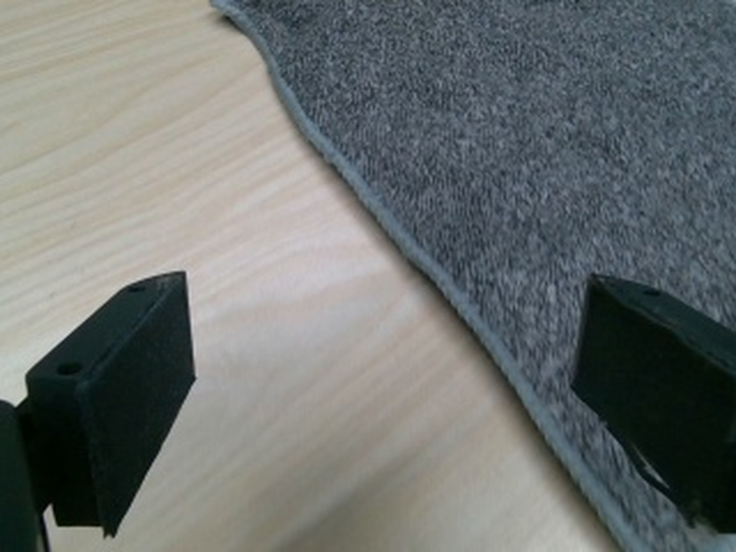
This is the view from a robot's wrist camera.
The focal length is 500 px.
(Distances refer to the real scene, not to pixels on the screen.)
Say how far the spot at pixel x=100, y=364 is from the spot at pixel x=210, y=279. Answer: 10.0 cm
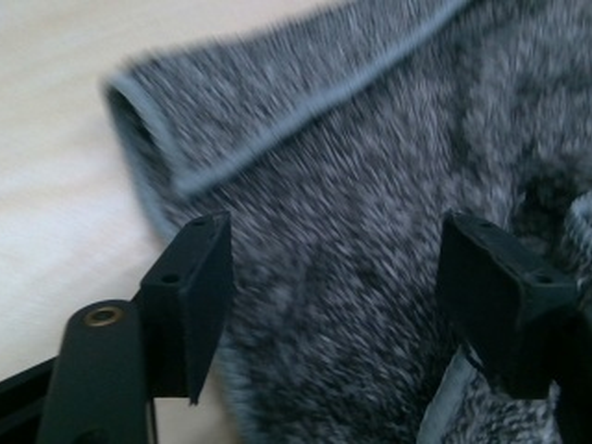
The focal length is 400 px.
Say how far the spot at pixel x=480, y=280 is from the spot at pixel x=498, y=67. Answer: 14.3 cm
